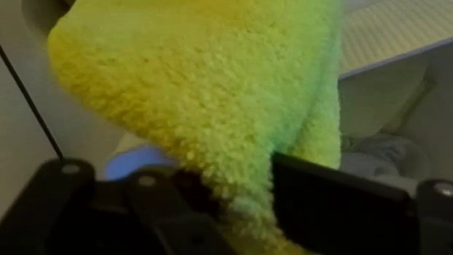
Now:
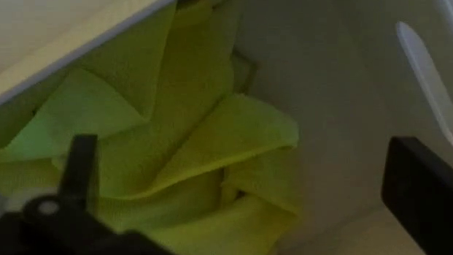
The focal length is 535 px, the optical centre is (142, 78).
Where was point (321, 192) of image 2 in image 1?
out of view
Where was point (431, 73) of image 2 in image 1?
out of view
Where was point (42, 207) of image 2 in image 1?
on the gripper
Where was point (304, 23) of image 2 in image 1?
out of view
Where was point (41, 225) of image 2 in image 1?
on the gripper
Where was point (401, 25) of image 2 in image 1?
out of view
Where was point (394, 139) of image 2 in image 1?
on the gripper
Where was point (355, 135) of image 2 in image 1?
out of view
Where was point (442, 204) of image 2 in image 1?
on the gripper
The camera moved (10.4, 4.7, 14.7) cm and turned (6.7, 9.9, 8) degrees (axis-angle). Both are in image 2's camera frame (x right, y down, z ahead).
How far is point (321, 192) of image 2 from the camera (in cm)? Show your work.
Same point in image 1: out of view, so can't triangulate
Estimated depth ≈ 46.6 cm
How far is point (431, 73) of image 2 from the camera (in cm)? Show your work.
Same point in image 1: out of view, so can't triangulate
Estimated depth ≈ 32.9 cm
